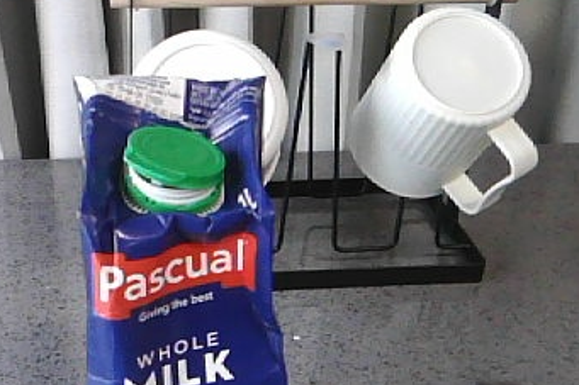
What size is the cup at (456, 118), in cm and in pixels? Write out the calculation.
Physical size ≈ 11.2 cm
Edge pixels: (407, 196), (511, 32)
Size in pixels = √((511 − 407)² + (196 − 32)²) = 194 px
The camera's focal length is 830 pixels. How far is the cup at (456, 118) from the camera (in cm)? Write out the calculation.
Depth = focal length × physical size ÷ size in pixels = 830 × 11.2 ÷ 194 = 47.9 cm
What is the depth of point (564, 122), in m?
0.73
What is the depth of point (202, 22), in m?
0.60
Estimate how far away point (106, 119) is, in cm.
26.0
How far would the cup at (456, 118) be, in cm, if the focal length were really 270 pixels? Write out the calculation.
Depth = focal length × physical size ÷ size in pixels = 270 × 11.2 ÷ 194 = 15.6 cm
